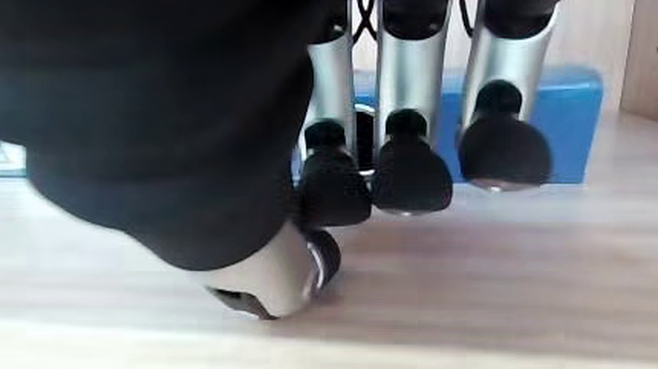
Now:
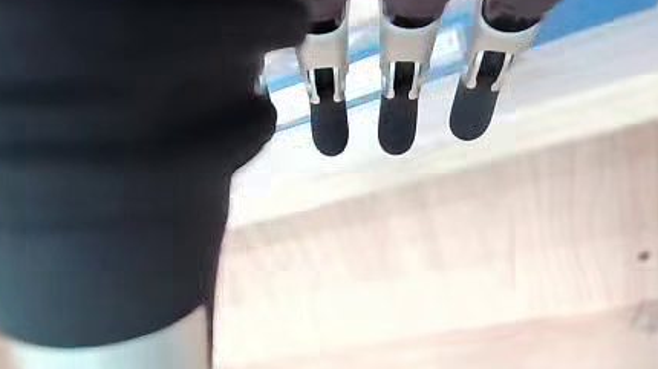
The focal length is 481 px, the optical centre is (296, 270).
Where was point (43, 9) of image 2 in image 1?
on the gripper
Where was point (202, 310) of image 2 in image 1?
on the gripper
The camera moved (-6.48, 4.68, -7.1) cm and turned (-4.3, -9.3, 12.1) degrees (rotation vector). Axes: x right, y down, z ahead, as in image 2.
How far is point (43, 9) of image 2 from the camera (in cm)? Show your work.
In image 1: it moves with the camera, so can't triangulate
Depth by eye ~ 4.6 cm
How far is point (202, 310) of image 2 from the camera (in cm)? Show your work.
In image 1: it moves with the camera, so can't triangulate
Depth by eye ~ 7.7 cm
